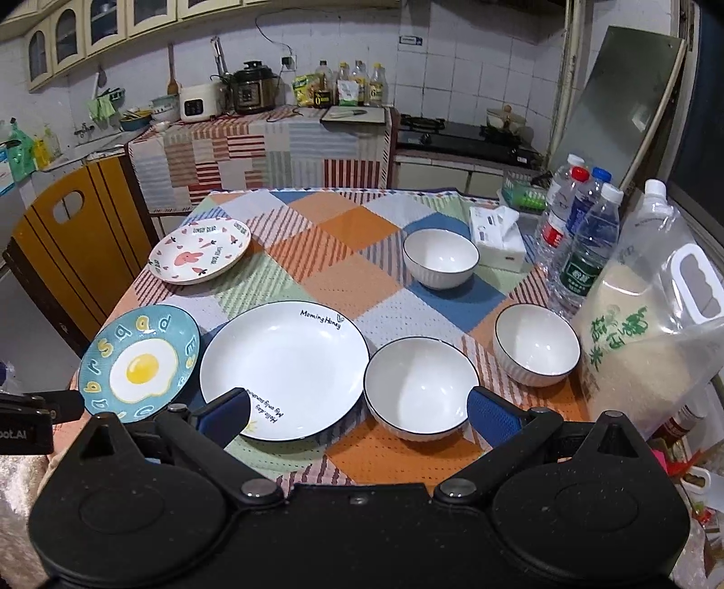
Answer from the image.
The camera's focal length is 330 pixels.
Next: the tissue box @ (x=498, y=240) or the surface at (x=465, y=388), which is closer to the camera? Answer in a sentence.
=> Of the tissue box @ (x=498, y=240) and the surface at (x=465, y=388), the lower depth value goes to the surface at (x=465, y=388).
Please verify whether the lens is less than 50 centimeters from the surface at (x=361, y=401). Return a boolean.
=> true
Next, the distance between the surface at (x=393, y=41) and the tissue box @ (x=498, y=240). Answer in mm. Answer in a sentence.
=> distance from the surface at (x=393, y=41) to the tissue box @ (x=498, y=240) is roughly 1490 millimeters
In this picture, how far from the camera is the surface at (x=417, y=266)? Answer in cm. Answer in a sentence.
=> The z-distance from the camera to the surface at (x=417, y=266) is 48.0 centimeters.
